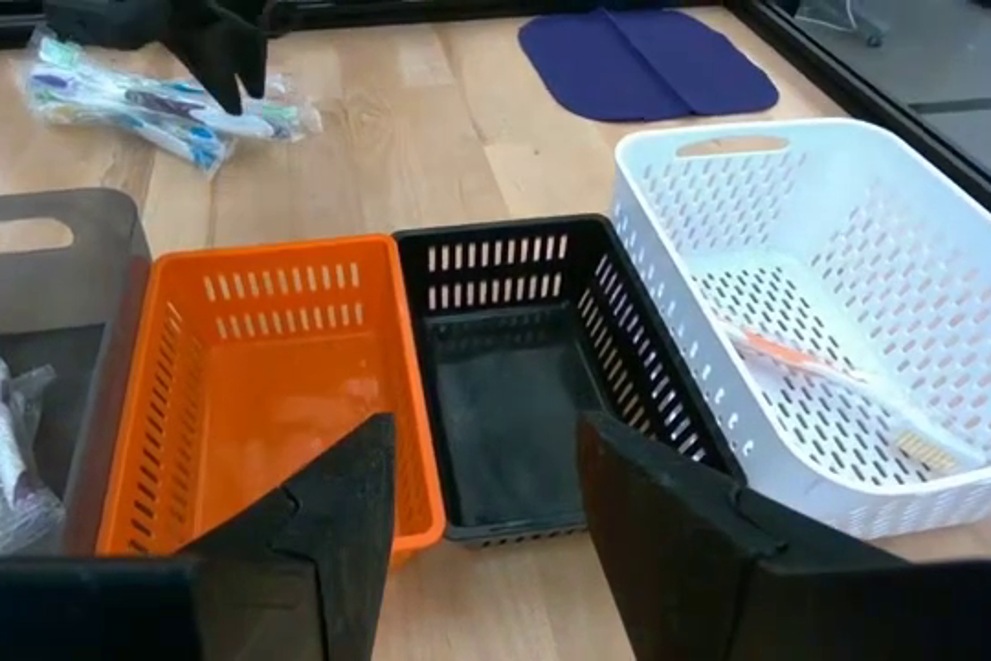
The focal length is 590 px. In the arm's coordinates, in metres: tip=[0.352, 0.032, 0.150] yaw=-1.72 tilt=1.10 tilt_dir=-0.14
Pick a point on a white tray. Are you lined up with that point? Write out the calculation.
White tray: at (865, 204)
Spot straight below the gripper: (466, 648)
Gap right in the image ≈ 0.215 m
Gap up in the image ≈ 0.195 m
Image right, in the arm's axes = (cos(yaw), sin(yaw)) = (cos(-1.72), sin(-1.72)) = (-0.149, -0.989)
Image up, in the arm's axes = (-sin(yaw), cos(yaw)) = (0.989, -0.149)
Move = gap right * image right + gap up * image up = 0.215 * (-0.149, -0.989) + 0.195 * (0.989, -0.149) = (0.161, -0.242) m
New position = tip + move = (0.352, 0.032) + (0.161, -0.242) = (0.513, -0.210) m
Distance to move = sqrt(0.161^2 + (-0.242)^2) = 0.291 m
Lined up (within 0.02 m)? 0.291 >= 0.02, so no
